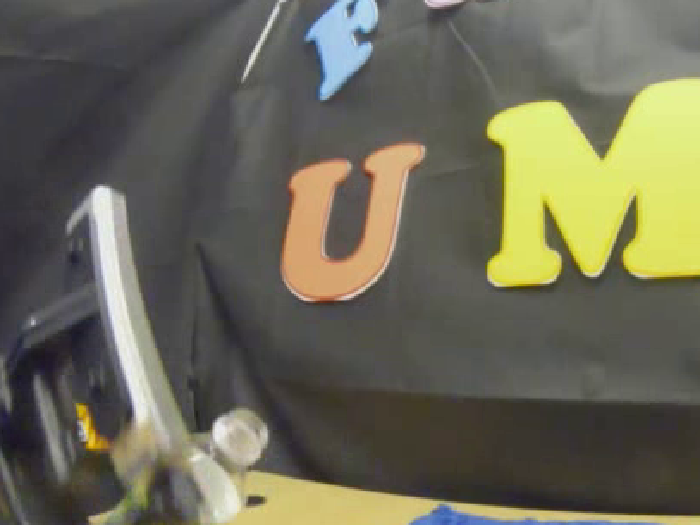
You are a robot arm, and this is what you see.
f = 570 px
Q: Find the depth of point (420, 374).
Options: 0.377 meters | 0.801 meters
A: 0.801 meters
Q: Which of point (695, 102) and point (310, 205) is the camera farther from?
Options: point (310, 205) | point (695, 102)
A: point (310, 205)
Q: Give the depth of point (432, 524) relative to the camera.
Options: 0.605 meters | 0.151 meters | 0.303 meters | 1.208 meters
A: 0.605 meters
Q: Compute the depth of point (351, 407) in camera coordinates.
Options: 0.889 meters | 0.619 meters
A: 0.889 meters
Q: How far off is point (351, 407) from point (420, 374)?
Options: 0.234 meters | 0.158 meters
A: 0.158 meters
